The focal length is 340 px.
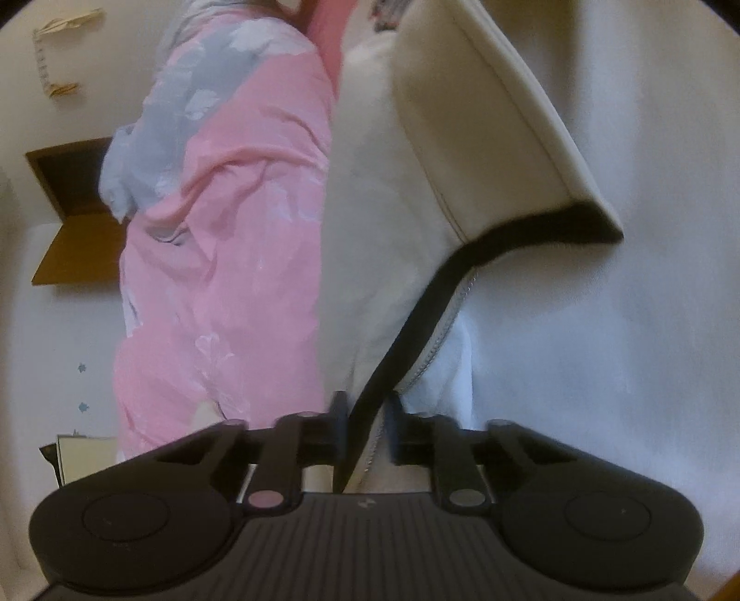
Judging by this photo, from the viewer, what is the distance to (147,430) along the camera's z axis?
1.221 feet

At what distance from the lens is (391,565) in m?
0.044

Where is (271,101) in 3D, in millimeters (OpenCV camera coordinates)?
(-107, -232, 306)

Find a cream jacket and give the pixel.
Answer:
[467, 139]

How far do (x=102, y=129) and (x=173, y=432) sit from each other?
6.064ft

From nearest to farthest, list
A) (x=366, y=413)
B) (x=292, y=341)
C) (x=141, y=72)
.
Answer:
(x=366, y=413) → (x=292, y=341) → (x=141, y=72)

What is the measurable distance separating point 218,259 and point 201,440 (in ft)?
0.939

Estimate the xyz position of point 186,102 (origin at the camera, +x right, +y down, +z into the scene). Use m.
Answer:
(-0.255, -0.297, 0.357)

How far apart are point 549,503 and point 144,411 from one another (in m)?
0.486

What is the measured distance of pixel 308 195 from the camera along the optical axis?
0.281 metres

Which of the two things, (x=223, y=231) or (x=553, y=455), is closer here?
(x=553, y=455)

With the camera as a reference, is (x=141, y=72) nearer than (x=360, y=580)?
No

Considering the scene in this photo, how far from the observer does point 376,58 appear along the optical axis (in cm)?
10.2

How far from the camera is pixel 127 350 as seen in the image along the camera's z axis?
437 mm

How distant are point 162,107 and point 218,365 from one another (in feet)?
1.323

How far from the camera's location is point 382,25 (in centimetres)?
20.0

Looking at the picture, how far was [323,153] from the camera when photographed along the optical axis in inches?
11.25

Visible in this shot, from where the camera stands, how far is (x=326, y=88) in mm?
306
